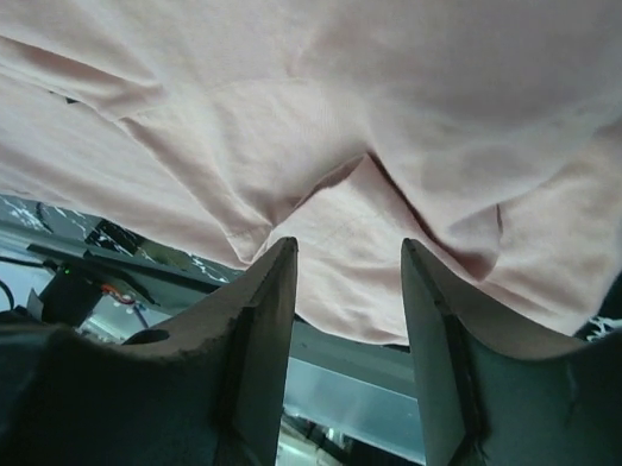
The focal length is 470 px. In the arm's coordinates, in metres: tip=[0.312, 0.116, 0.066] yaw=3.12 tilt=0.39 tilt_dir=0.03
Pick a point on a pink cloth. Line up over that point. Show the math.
Pink cloth: pixel (473, 76)
Spot straight below the gripper: (384, 170)
Gap right in the picture: about 0.023 m
Gap up in the picture: about 0.051 m
Picture right, in the arm's axes = (cos(yaw), sin(yaw)) = (cos(3.12), sin(3.12)) = (-1.000, 0.022)
Picture up, in the arm's axes = (-sin(yaw), cos(yaw)) = (-0.022, -1.000)
Move = gap right * picture right + gap up * picture up = 0.023 * (-1.000, 0.022) + 0.051 * (-0.022, -1.000) = (-0.024, -0.050) m
Target = tip + move = (0.312, 0.116) + (-0.024, -0.050) = (0.288, 0.066) m
Length of the move = sqrt((-0.024)^2 + (-0.050)^2) = 0.055 m
Lined up to begin with (within 0.02 m)? 0.055 >= 0.02, so no
